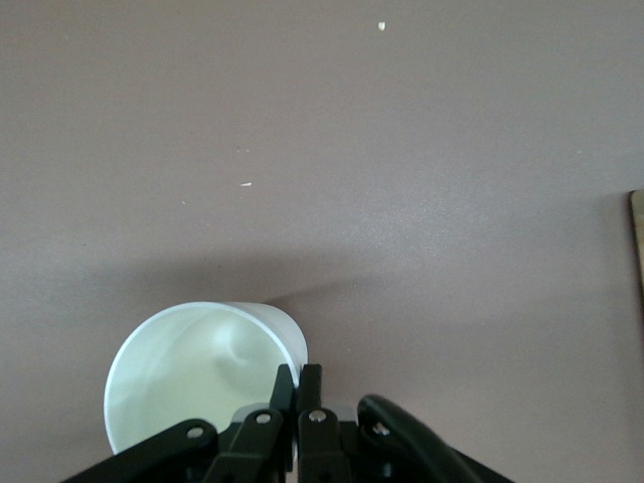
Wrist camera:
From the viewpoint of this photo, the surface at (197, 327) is 20.9 cm away.
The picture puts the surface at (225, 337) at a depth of 22.2 cm.
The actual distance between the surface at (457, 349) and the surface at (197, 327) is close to 14.8 cm.
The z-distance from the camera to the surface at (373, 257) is 22.8 cm.
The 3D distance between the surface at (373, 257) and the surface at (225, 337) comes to 9.7 cm.
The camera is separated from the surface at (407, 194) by 22.9 cm.
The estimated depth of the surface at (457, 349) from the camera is 22.7 cm.
